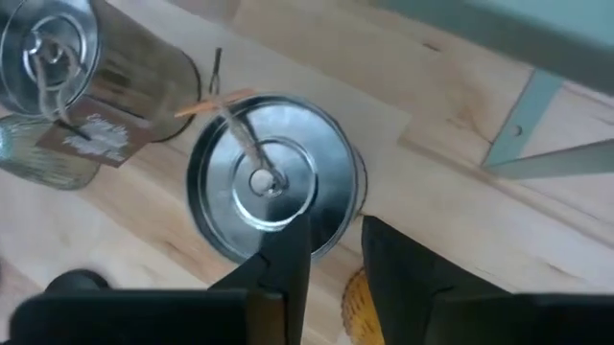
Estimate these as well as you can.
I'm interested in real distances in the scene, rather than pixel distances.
(1) Give me the direct distance from the point at 441,85 to the point at 258,219. No need to be exact. Don't use digits.
Solution: Fourteen centimetres
(2) Camera distance of the point at 176,305? No need to be exact. Don't use digits.
Solution: Three centimetres
(3) Is the gap between the camera and the point at 200,226 smaller than 7 centimetres? Answer yes or no.
Solution: No
(4) Which lies at a shorter distance from the camera: the point at 258,219 or the point at 441,85?
Solution: The point at 258,219
(5) Give the depth of the point at 435,152 relative to the camera. No need to be exact. Don't use digits.
Solution: Twenty centimetres
(6) Estimate the true distance between the point at 200,226 and the point at 435,152. No need to be exact. Don't use digits.
Solution: Fourteen centimetres
